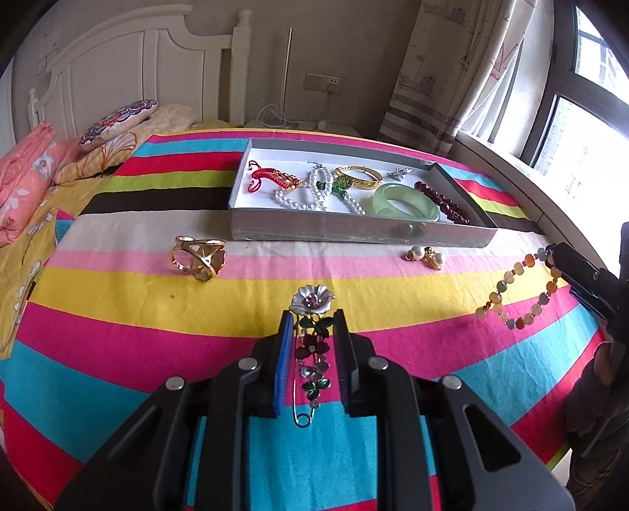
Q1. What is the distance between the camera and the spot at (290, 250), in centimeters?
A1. 19.7

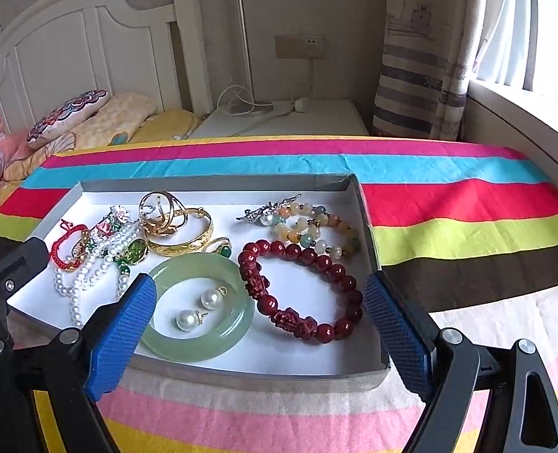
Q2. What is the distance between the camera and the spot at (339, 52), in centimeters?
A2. 89.3

